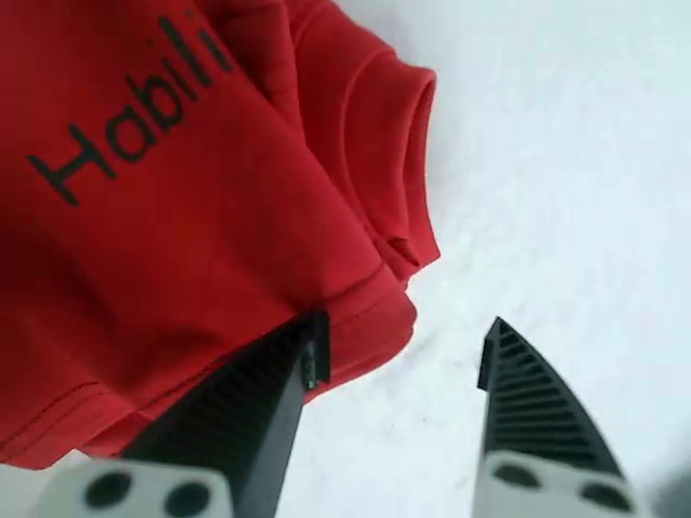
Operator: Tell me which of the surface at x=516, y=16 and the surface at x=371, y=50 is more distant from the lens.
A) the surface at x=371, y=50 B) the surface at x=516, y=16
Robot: B) the surface at x=516, y=16
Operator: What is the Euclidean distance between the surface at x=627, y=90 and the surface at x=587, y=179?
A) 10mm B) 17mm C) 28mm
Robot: C) 28mm
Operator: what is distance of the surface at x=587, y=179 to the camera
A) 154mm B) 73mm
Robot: A) 154mm
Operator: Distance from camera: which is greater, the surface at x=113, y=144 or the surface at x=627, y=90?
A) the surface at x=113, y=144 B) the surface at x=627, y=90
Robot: B) the surface at x=627, y=90
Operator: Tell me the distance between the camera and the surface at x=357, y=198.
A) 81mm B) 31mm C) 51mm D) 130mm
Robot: D) 130mm
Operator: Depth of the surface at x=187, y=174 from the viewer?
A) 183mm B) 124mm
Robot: B) 124mm
